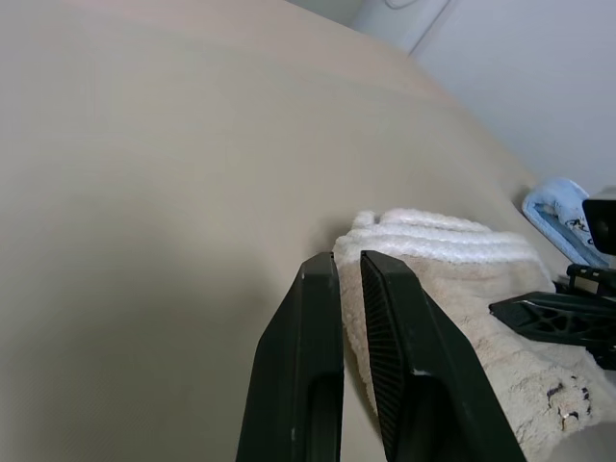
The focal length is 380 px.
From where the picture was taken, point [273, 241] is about nineteen centimetres away.
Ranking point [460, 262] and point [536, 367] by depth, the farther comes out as point [460, 262].
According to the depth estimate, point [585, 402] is seventeen centimetres from the camera.
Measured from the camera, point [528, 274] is twenty-three centimetres away.
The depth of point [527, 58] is eighty-one centimetres.
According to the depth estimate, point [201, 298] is fifteen centimetres from the camera.
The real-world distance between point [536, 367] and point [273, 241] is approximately fourteen centimetres.
